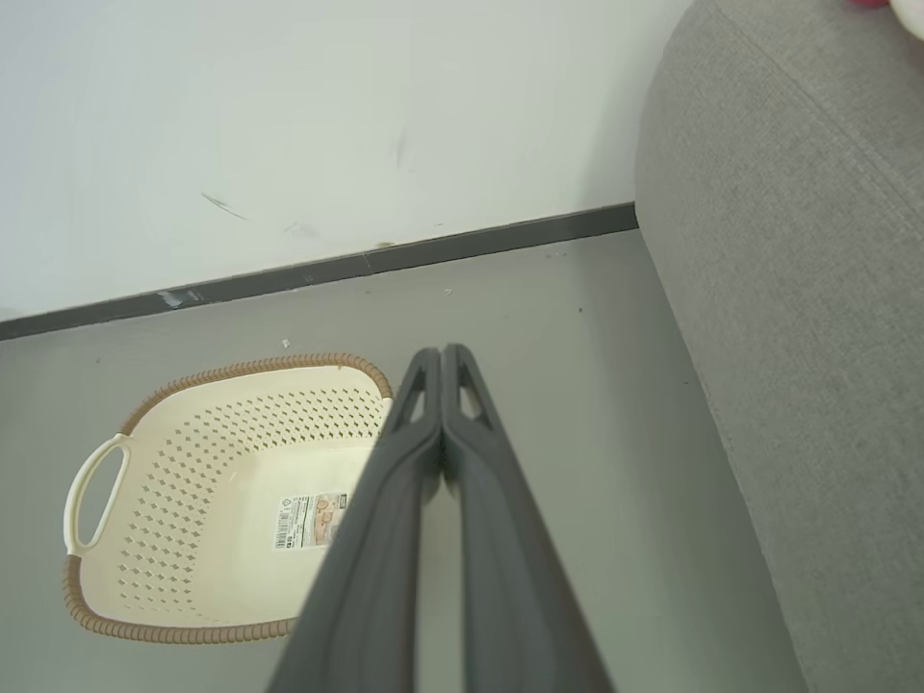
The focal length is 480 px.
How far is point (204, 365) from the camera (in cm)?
70.3
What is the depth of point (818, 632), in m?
0.24
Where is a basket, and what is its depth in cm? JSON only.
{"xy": [247, 441], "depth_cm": 55.2}
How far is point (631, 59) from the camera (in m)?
0.45
